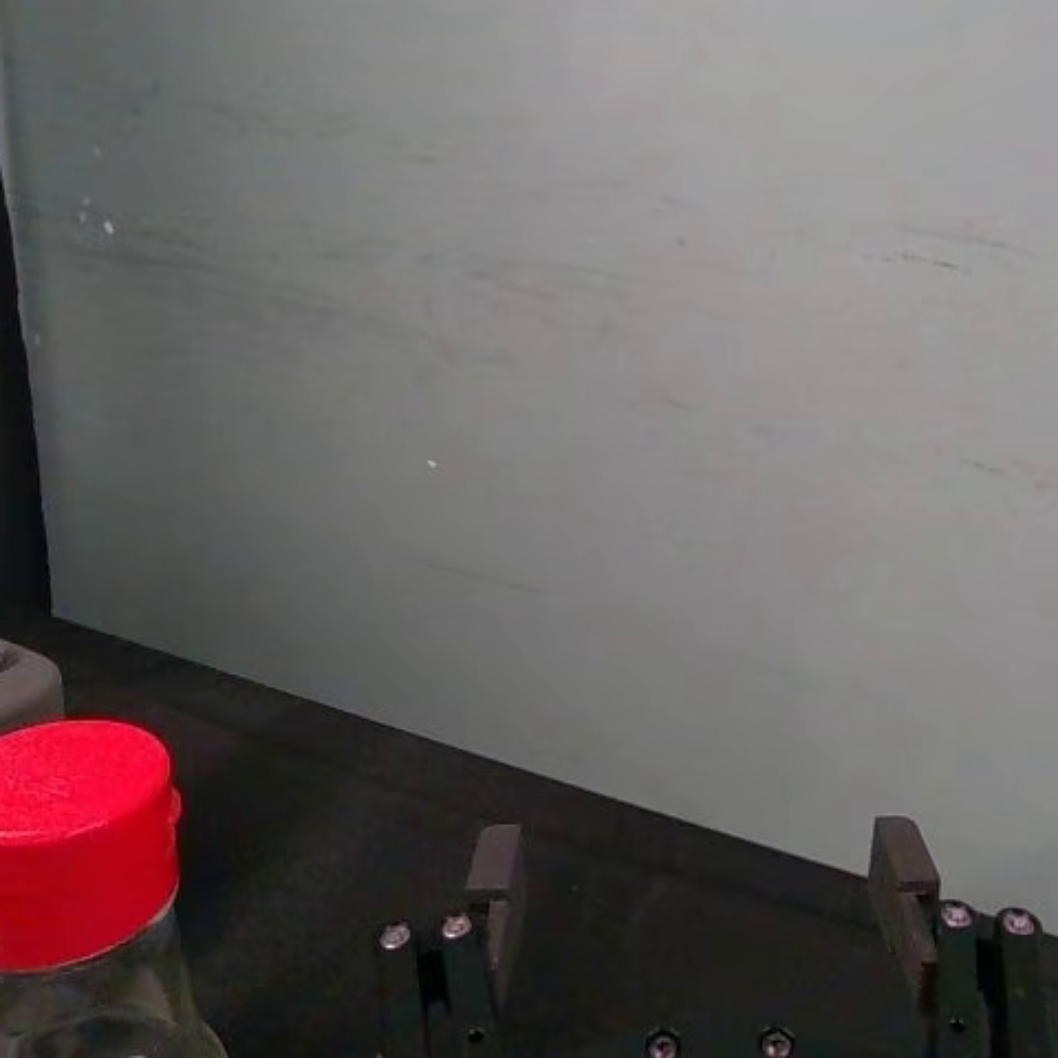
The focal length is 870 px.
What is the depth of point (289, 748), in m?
0.409
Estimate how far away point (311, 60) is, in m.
0.652
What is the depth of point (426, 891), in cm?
34.3
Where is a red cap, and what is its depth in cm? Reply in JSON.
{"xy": [58, 814], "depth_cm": 11.6}
